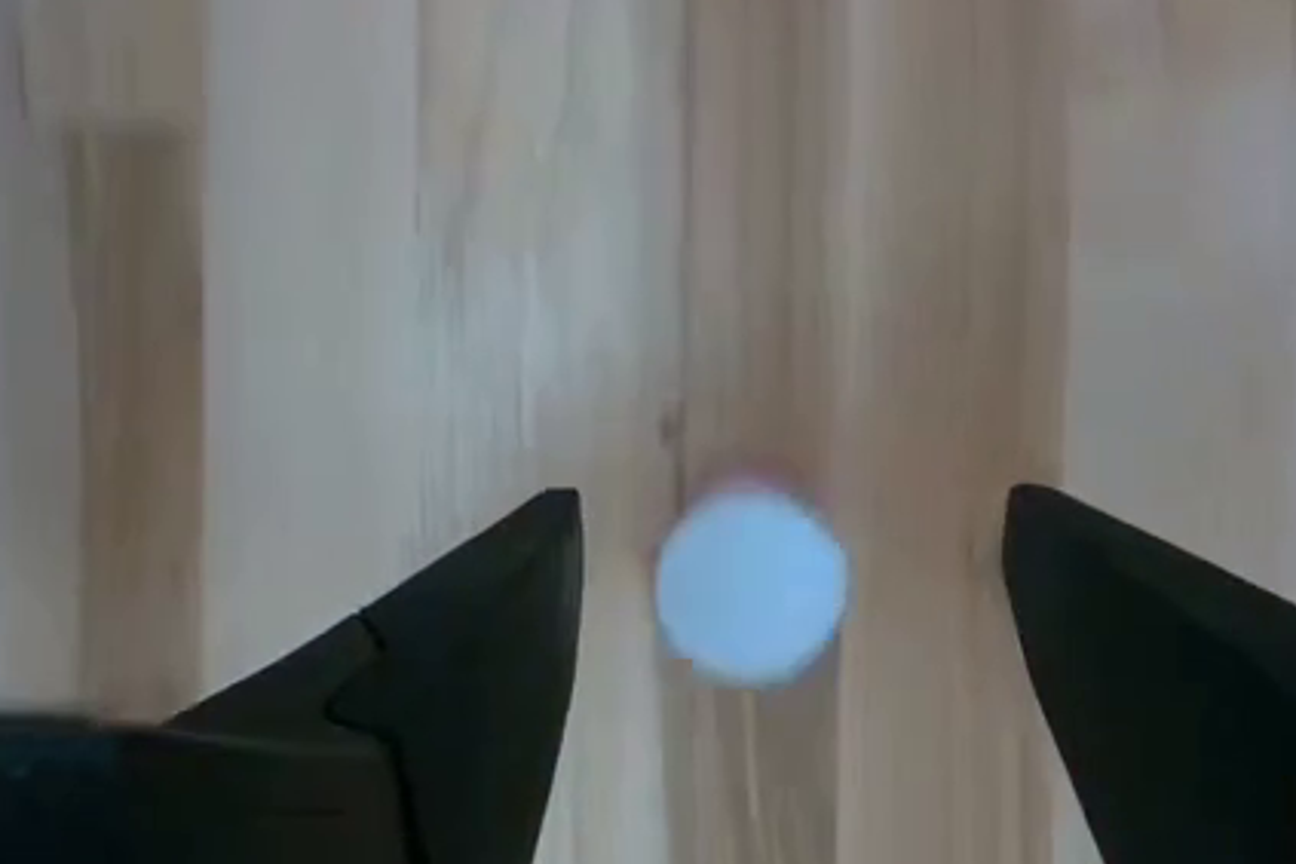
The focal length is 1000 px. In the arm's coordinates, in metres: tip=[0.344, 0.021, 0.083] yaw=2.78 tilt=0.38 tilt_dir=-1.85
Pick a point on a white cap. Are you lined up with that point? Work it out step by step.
White cap: pixel (749, 580)
Spot straight below the gripper: (783, 504)
Error right in the picture ≈ -0.005 m
Error up in the picture ≈ -0.010 m
Picture right, in the arm's axes = (cos(yaw), sin(yaw)) = (cos(2.78), sin(2.78)) = (-0.935, 0.354)
Picture up, in the arm's axes = (-sin(yaw), cos(yaw)) = (-0.354, -0.935)
Move = error right × picture right + error up × picture up = -0.005 × (-0.935, 0.354) + (-0.010) × (-0.354, -0.935) = (0.008, 0.008) m
Target = tip + move = (0.344, 0.021) + (0.008, 0.008) = (0.352, 0.029) m
Length of the move = √(0.008² + 0.008²) = 0.011 m
Lined up (within 0.02 m)? 0.011 < 0.02, so yes
